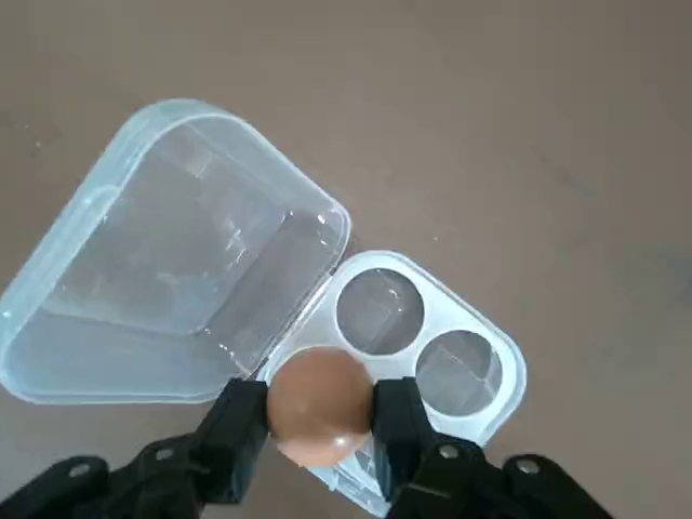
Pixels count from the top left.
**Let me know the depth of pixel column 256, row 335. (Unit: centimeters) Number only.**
19.0

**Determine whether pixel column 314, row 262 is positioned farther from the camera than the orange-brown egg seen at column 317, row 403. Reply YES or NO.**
YES.

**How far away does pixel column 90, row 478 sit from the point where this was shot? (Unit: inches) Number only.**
3.4

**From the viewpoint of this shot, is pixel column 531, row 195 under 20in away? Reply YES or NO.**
YES.

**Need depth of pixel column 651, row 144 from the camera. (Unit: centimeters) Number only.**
21.8

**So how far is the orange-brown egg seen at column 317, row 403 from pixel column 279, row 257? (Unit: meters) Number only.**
0.081

